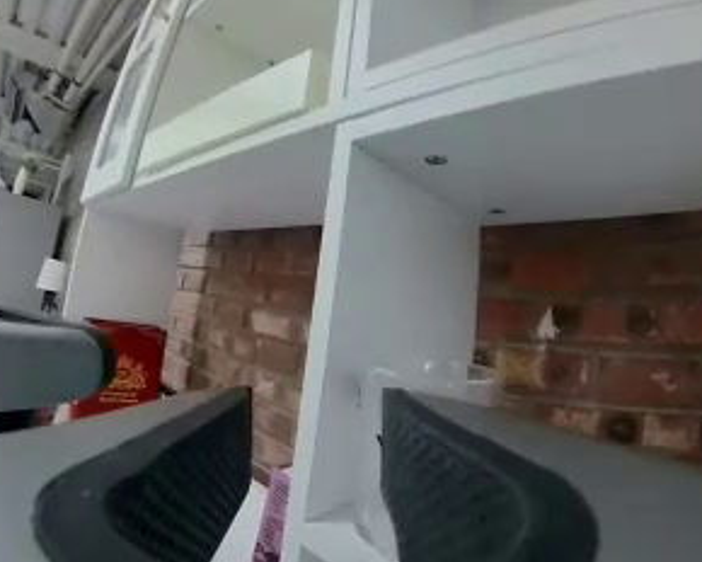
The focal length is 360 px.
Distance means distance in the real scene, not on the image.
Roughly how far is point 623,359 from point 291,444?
1.702 feet

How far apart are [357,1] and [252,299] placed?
61.4 centimetres

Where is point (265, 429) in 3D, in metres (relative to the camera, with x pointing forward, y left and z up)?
(0.679, 0.158, -0.287)

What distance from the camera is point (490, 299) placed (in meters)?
0.45

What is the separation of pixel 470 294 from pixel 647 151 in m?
0.21

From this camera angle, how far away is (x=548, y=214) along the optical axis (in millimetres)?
319

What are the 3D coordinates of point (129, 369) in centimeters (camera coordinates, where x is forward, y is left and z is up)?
(70.4, 46.3, -20.4)

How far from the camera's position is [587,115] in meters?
0.15

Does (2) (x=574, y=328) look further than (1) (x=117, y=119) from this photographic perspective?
No

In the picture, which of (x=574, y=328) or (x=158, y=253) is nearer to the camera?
(x=574, y=328)

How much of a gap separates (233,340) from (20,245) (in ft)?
7.77

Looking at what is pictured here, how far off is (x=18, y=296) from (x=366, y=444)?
2866 millimetres

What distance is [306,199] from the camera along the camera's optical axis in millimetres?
431

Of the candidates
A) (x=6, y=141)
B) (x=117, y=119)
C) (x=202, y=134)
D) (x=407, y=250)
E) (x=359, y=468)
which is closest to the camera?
(x=359, y=468)

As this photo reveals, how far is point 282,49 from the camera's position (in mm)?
567

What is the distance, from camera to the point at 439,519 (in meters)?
0.10

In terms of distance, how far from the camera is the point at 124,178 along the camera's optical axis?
1.514 ft

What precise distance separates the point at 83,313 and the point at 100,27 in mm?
2187

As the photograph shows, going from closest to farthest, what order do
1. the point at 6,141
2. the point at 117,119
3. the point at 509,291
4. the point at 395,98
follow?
the point at 395,98
the point at 509,291
the point at 117,119
the point at 6,141

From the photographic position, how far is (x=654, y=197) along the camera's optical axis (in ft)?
0.79

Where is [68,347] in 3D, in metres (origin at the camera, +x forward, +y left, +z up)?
(0.107, 0.096, -0.027)

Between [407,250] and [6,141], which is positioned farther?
[6,141]

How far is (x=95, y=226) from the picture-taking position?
0.66m
